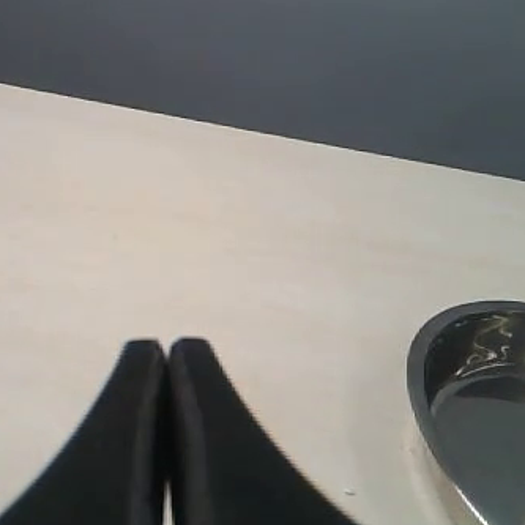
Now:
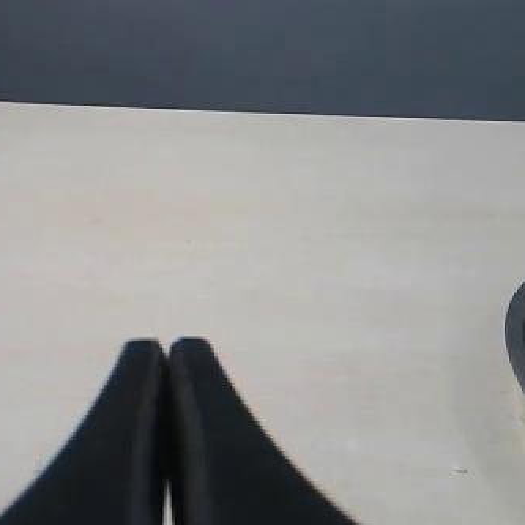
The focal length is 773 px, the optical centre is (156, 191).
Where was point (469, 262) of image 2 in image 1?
[380, 294]
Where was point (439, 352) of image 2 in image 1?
[343, 377]
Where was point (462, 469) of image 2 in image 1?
[351, 491]
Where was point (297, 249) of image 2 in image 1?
[221, 261]
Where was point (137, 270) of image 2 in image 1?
[62, 262]
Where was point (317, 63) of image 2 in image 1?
[261, 81]
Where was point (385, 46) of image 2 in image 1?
[327, 75]
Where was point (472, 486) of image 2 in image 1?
[358, 509]
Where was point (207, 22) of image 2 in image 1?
[159, 25]
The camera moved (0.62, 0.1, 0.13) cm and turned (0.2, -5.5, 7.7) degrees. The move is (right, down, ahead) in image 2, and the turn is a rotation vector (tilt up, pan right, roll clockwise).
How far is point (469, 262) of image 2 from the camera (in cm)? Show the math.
Same point in image 1: (380, 294)
Lens distortion: small
Without the rotation = (380, 294) rotated by (-0.2, 5.5, -7.7) degrees = (475, 263)
Shift in x = 475 − 469 = 6 px, too small to triangulate
Depth ≈ 50.6 cm
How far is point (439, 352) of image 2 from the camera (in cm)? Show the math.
Same point in image 1: (343, 377)
Lens distortion: small
Without the rotation = (343, 377) rotated by (-0.2, 5.5, -7.7) degrees = (448, 353)
Shift in x = 448 − 439 = 9 px, too small to triangulate
Depth ≈ 42.6 cm
